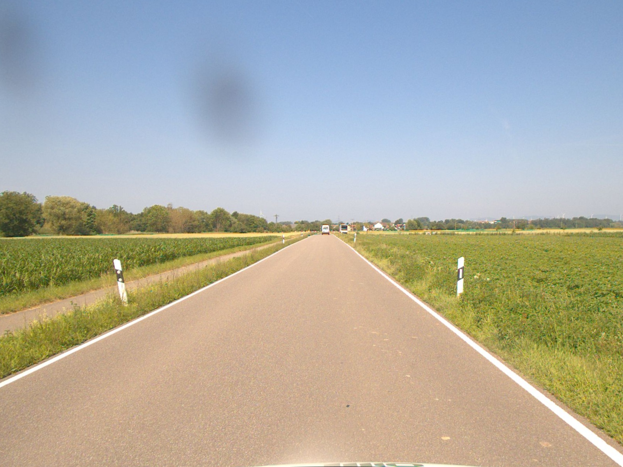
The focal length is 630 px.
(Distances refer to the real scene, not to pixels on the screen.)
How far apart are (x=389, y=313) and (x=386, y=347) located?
350cm

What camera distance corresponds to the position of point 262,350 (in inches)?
320

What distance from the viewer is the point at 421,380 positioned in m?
6.46

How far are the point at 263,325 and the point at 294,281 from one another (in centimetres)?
914

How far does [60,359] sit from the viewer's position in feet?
26.7

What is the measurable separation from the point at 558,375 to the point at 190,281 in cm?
1231

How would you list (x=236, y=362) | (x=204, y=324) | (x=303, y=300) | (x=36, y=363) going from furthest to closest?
1. (x=303, y=300)
2. (x=204, y=324)
3. (x=36, y=363)
4. (x=236, y=362)

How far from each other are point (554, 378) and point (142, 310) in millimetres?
8457

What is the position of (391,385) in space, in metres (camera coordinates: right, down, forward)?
(0.81, 1.45, 6.28)

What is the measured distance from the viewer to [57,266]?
22.9m

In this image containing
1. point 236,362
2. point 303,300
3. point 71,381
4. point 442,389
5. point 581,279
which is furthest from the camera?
point 581,279

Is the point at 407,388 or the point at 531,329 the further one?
the point at 531,329

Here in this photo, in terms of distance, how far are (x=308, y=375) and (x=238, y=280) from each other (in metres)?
13.5

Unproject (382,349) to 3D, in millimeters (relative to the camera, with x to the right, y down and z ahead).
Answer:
(910, 1430, 8078)

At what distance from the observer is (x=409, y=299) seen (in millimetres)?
14226

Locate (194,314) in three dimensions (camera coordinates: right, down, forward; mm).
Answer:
(-2235, 1476, 12099)

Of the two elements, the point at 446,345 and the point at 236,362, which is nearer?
the point at 236,362

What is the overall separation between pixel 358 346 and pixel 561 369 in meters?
2.64

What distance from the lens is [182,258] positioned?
123 feet

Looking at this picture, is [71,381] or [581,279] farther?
[581,279]

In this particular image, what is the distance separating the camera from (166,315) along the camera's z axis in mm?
12211

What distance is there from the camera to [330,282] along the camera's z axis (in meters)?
18.4

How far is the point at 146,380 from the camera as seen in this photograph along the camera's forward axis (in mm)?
6662
